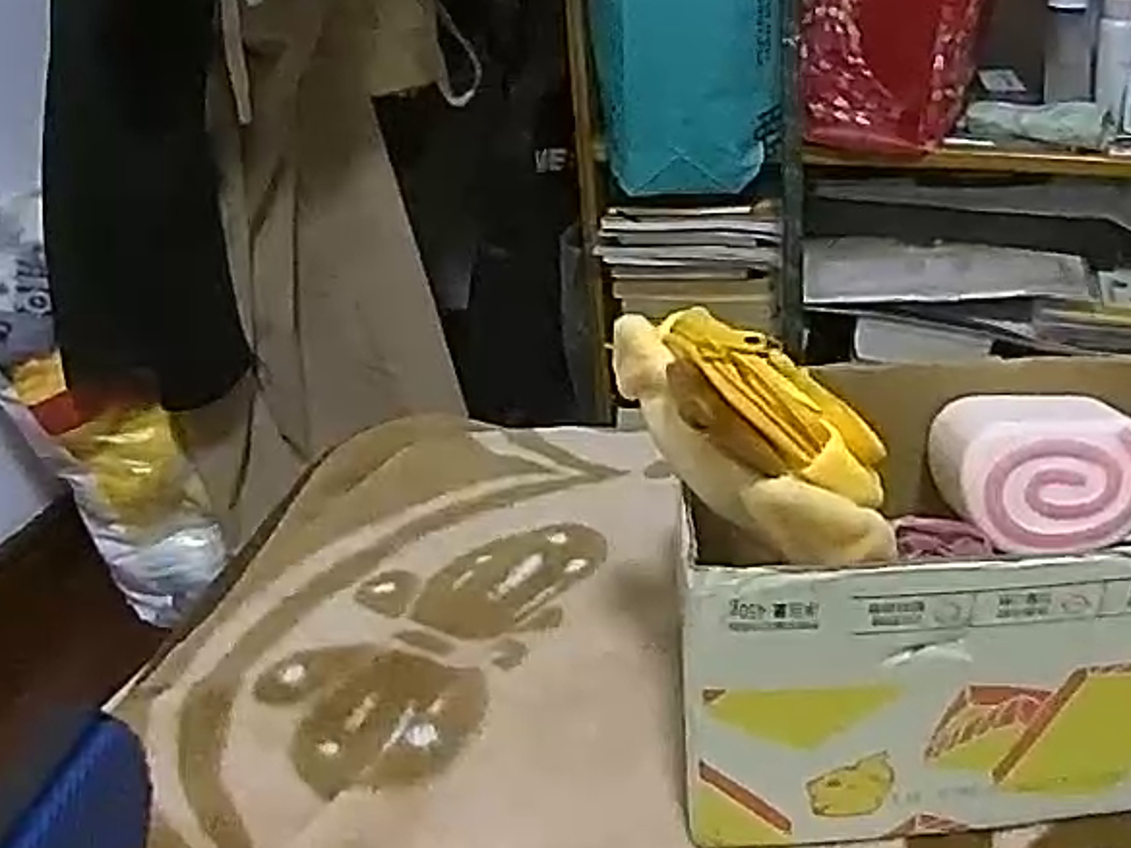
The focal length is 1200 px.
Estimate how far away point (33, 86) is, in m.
1.141
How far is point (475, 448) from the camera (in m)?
0.672
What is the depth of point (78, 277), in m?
1.013
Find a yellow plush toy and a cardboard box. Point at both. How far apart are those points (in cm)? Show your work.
Yellow plush toy: pixel (762, 442), depth ≈ 33.1 cm
Cardboard box: pixel (922, 696), depth ≈ 34.0 cm
Gap in the image plane ≈ 9.1 cm
Depth gap = 34.0 − 33.1 = 0.9 cm
Distance = √(gap in the image plane² + depth gap²) = √(9.1² + 0.9²) = 9.1 cm
